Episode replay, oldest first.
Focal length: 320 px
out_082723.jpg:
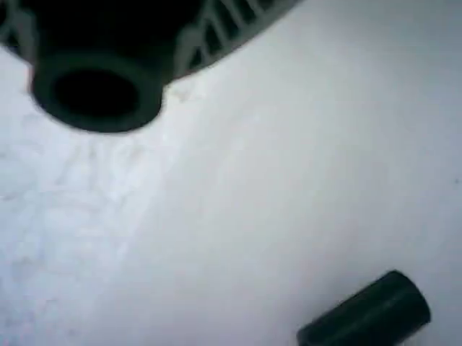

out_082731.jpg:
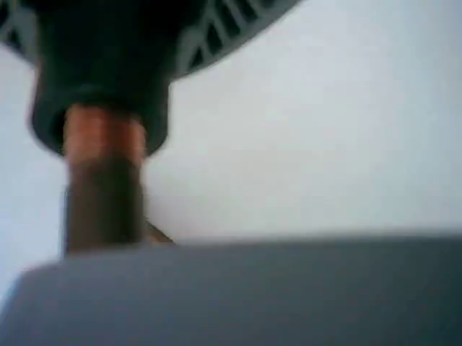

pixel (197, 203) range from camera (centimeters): 24.7
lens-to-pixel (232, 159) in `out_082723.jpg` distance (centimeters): 23.1
